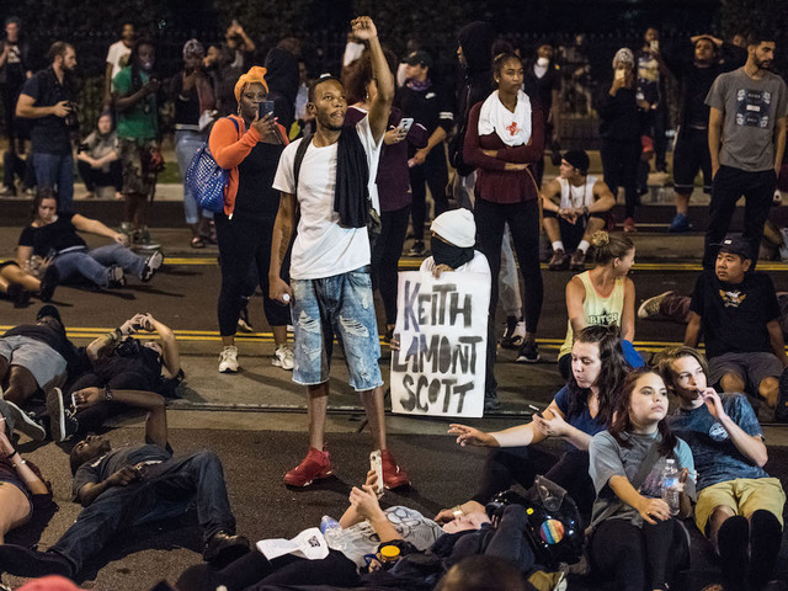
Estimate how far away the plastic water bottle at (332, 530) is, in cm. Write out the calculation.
Edges: (324, 515), (340, 549)
True span ≈ 18.1 cm
Span in the image = √((340 − 324)² + (549 − 515)²) = 38 px
Focal length ≈ 1270 px
Depth = focal length × true span / span in the image = 1270 × 18.1 / 38 = 604.9 cm
